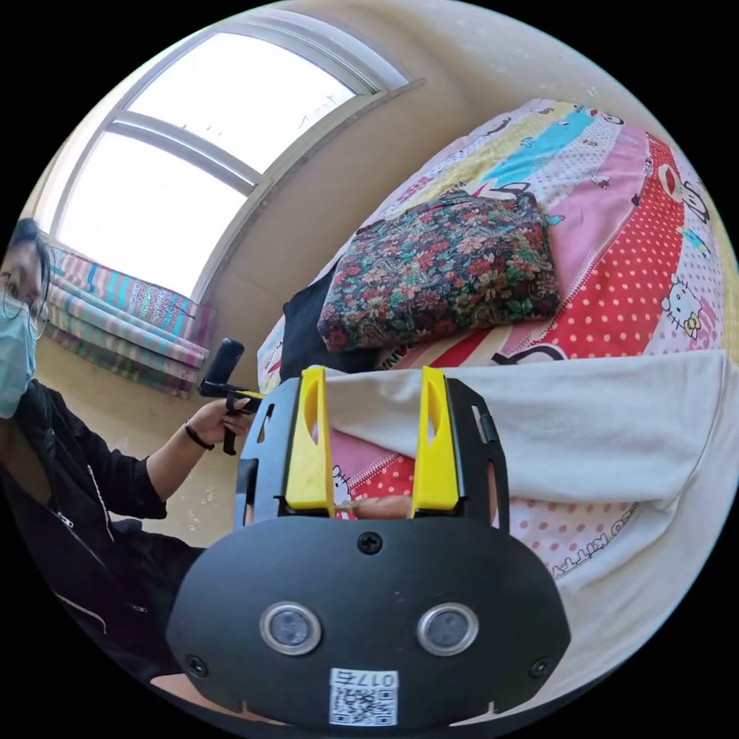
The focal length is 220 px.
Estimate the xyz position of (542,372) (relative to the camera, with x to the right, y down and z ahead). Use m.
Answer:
(0.160, -0.004, 0.162)

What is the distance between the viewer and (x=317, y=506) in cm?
5.9

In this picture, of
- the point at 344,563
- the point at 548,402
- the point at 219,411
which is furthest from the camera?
the point at 219,411

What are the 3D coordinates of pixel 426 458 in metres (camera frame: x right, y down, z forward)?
(0.020, 0.028, 0.071)

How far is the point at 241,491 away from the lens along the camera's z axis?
0.198ft

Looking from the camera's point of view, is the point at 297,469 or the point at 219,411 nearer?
the point at 297,469

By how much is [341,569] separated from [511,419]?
0.626 feet

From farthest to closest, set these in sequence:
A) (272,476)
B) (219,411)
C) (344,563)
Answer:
(219,411)
(272,476)
(344,563)

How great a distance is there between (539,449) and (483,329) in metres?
0.144

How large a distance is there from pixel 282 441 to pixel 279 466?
0.43 inches

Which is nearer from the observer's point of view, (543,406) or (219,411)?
(543,406)

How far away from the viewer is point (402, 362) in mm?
288

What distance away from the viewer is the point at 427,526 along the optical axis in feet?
0.156

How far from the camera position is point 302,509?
59 millimetres

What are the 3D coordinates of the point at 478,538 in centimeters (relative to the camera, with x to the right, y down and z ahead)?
(2.9, 4.2, 4.3)

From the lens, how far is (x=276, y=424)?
0.270 feet

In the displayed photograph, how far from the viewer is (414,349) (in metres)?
0.281

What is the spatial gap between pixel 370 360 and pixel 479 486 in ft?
0.868

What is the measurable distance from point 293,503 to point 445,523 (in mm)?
45

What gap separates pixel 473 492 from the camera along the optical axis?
2.37 inches

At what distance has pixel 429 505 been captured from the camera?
0.193 feet

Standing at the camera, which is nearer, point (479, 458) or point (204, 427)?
point (479, 458)

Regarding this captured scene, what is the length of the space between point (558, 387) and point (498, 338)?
0.087m
